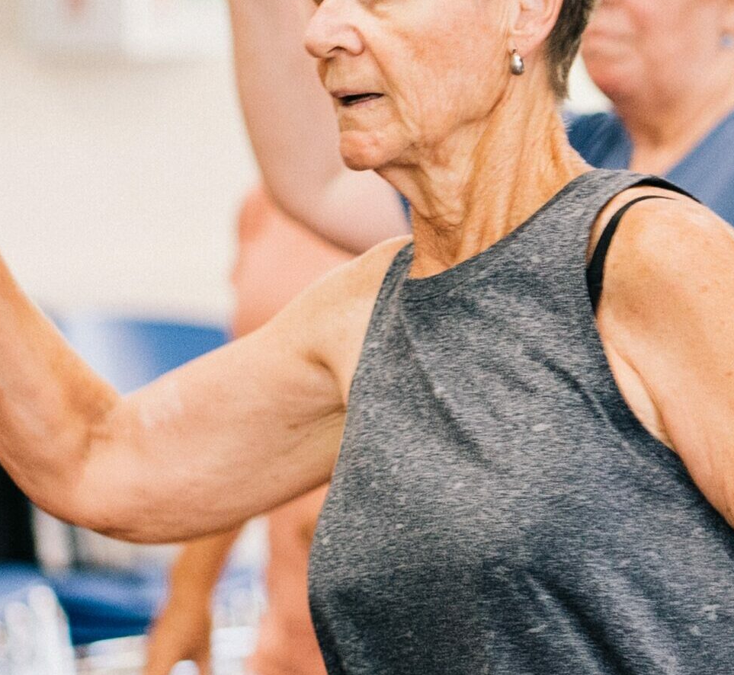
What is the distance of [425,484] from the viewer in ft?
8.67

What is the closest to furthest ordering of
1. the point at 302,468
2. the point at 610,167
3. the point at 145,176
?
the point at 302,468 → the point at 610,167 → the point at 145,176

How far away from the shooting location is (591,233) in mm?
2649

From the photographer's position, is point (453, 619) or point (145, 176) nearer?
point (453, 619)

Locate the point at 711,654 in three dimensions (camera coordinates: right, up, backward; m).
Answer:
(0.23, -0.21, -2.59)

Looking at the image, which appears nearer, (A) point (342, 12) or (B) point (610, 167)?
(A) point (342, 12)

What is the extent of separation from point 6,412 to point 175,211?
708cm

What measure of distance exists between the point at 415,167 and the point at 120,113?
7.36 meters

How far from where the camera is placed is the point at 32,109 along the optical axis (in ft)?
32.6

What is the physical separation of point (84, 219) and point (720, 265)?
761cm

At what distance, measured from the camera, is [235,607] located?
8767 millimetres

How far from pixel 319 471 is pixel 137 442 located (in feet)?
0.51

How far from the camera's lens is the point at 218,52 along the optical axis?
10.1 meters

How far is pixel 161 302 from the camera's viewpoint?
404 inches

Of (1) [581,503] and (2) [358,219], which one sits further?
(2) [358,219]

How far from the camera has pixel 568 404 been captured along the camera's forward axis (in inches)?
102

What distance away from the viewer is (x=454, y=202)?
2850 millimetres

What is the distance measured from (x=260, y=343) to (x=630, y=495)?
0.71 metres

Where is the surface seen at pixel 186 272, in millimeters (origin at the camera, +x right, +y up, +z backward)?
(-484, 175, -10314)

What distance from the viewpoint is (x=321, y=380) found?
3.15 metres

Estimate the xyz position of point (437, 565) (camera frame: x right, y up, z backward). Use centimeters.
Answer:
(5, -16, -261)

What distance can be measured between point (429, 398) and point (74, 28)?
22.9ft

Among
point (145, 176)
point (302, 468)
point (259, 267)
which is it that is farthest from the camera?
point (145, 176)
